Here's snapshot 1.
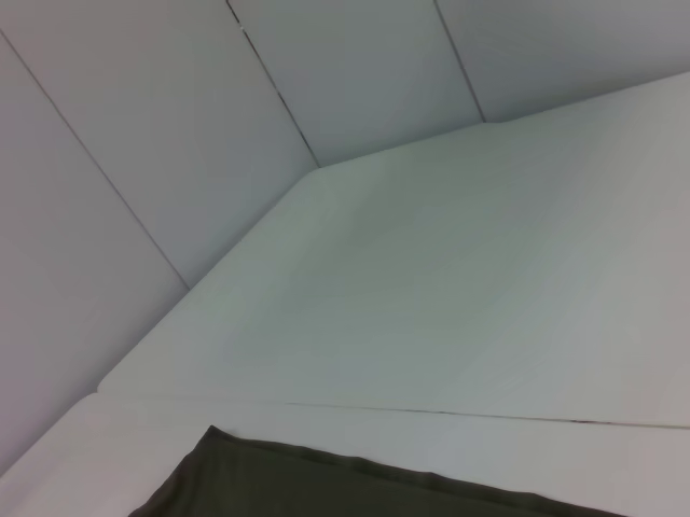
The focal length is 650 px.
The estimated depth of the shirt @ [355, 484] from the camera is 0.507 meters.
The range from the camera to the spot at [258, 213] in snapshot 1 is 1.210 meters.
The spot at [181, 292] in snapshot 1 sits 1.085 meters from the camera.
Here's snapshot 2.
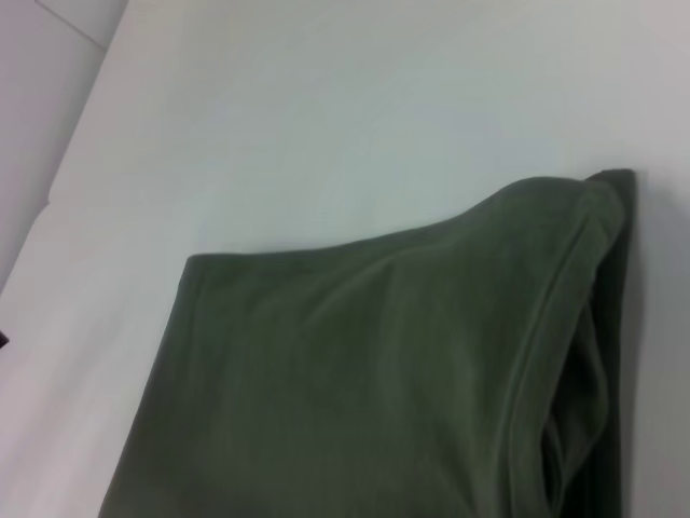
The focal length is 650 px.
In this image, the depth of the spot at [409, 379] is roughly 0.273 meters.
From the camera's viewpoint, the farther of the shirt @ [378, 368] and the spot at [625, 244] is the shirt @ [378, 368].
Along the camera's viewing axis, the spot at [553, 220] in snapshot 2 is 0.257 meters out.
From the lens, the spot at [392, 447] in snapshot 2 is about 0.263 meters away.
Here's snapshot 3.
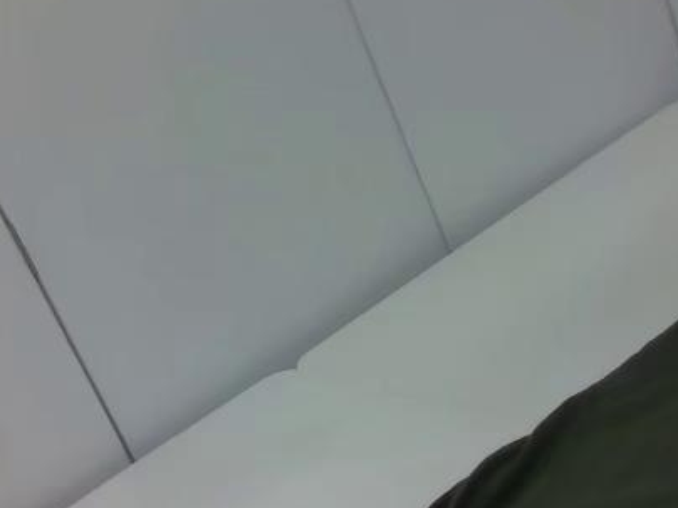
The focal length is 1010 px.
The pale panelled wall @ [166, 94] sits 0.885 meters from the camera.
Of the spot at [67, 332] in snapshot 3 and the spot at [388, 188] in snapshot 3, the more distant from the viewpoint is the spot at [388, 188] in snapshot 3.
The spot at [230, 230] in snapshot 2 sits 0.433 meters from the camera.
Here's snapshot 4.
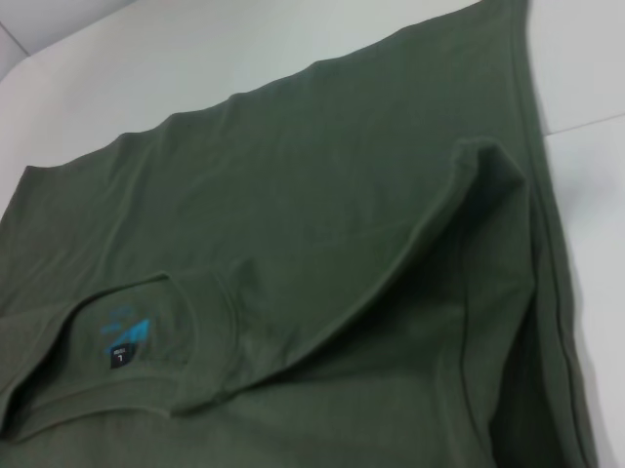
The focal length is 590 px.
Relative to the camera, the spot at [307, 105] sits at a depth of 0.478 meters.
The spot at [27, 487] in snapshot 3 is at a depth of 0.841 meters.
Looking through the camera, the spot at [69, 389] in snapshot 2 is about 0.502 meters away.
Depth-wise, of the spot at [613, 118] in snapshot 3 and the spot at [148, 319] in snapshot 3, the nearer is the spot at [148, 319] in snapshot 3.
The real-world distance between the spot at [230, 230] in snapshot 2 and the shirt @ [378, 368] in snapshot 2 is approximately 0.184 meters.
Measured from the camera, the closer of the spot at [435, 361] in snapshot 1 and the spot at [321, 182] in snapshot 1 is the spot at [435, 361] in snapshot 1.
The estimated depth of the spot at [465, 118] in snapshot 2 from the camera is 0.321 meters.
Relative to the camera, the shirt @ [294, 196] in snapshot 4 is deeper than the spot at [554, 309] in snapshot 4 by 0.148 meters.
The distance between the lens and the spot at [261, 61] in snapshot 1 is 1.202 meters.
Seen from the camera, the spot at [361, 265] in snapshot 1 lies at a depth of 0.830 meters.
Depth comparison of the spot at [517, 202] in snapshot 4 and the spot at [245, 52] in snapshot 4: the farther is the spot at [245, 52] in snapshot 4.
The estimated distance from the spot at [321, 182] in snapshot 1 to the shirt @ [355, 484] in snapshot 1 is 0.768 meters.
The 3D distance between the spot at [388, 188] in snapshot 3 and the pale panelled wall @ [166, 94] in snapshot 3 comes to 0.252 meters.
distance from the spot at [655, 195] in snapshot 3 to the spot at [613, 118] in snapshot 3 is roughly 0.245 meters
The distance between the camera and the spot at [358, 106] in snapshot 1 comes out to 1.151 meters.
